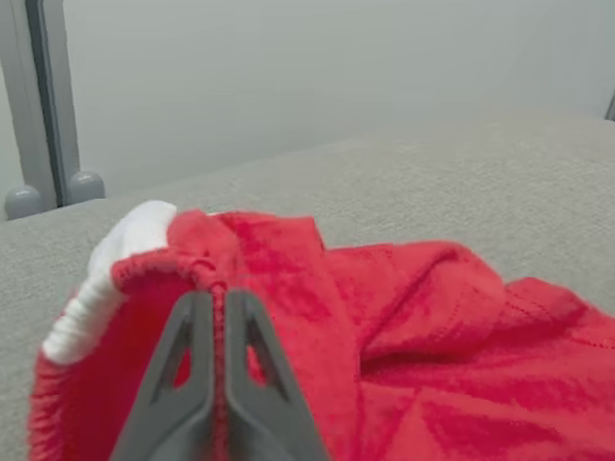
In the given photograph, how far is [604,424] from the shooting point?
0.21 metres

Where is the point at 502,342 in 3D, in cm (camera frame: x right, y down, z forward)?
(7.5, 4.4, 24.0)

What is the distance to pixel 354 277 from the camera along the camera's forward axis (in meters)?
0.23

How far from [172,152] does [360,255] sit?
48.2cm

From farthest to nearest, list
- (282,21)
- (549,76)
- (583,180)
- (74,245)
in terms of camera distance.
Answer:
(549,76) → (282,21) → (583,180) → (74,245)

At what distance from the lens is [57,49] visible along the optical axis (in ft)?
1.81

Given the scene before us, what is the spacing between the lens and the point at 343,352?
0.20 m

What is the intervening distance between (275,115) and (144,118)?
17.0cm

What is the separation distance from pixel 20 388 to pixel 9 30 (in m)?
0.42

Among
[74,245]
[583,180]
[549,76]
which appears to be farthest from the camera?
[549,76]

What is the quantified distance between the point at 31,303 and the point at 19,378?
0.160ft

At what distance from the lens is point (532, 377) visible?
226 mm

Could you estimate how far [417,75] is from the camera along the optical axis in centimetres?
84.7

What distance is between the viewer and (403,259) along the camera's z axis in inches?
9.37

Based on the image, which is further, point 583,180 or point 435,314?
point 583,180

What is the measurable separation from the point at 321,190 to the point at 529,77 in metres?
0.73

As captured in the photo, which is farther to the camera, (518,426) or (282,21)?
(282,21)

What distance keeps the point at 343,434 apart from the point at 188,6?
0.53m

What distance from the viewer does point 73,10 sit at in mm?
544

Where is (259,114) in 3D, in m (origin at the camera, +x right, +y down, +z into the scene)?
(-0.059, -0.136, 0.721)

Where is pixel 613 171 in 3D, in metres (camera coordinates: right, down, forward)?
(0.216, -0.041, 0.456)

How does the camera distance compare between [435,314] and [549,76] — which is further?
[549,76]

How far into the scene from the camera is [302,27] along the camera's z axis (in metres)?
0.70
